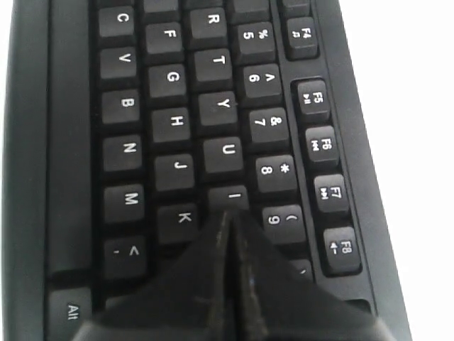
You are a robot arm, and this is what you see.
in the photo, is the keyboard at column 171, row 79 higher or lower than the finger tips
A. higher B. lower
A

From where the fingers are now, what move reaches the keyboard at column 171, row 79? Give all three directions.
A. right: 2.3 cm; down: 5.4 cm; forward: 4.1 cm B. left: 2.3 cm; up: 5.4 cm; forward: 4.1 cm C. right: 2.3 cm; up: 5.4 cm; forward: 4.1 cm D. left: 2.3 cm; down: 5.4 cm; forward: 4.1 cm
B

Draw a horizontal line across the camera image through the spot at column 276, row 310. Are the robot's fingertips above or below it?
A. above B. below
A

